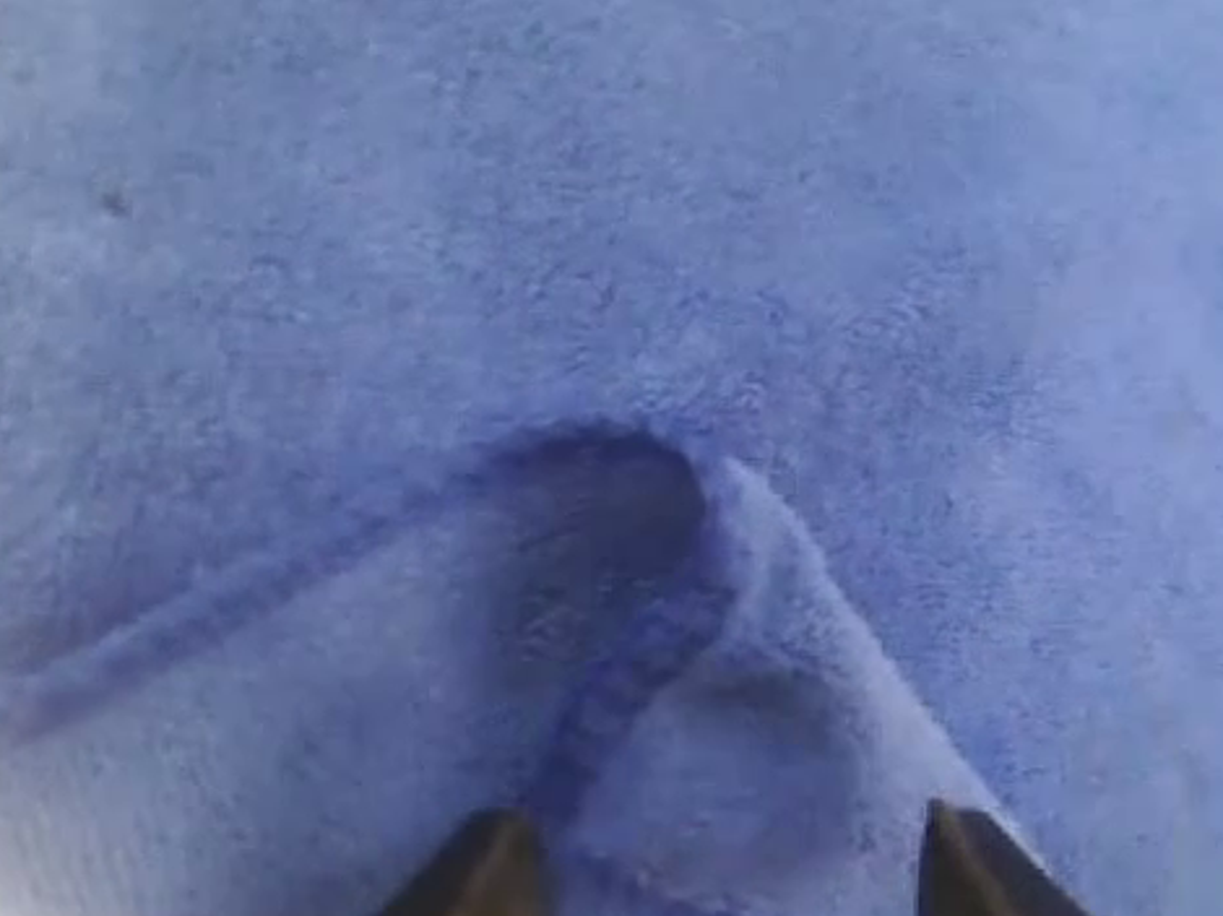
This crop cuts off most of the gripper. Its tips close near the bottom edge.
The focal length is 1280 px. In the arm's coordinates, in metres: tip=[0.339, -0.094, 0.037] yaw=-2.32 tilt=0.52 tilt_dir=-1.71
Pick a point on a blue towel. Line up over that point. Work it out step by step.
Blue towel: pixel (1117, 321)
Going straight down, the gripper lands at: (662, 857)
Gap right in the picture: about 0.058 m
Gap up in the picture: about 0.058 m
Picture right, in the arm's axes = (cos(yaw), sin(yaw)) = (cos(-2.32), sin(-2.32)) = (-0.681, -0.732)
Picture up, in the arm's axes = (-sin(yaw), cos(yaw)) = (0.732, -0.681)
Move = gap right * picture right + gap up * picture up = 0.058 * (-0.681, -0.732) + 0.058 * (0.732, -0.681) = (0.003, -0.082) m
Goal = tip + move = (0.339, -0.094) + (0.003, -0.082) = (0.342, -0.176) m
Length of the move = sqrt(0.003^2 + (-0.082)^2) = 0.082 m
Lined up before moving (within 0.02 m)? 0.082 >= 0.02, so no
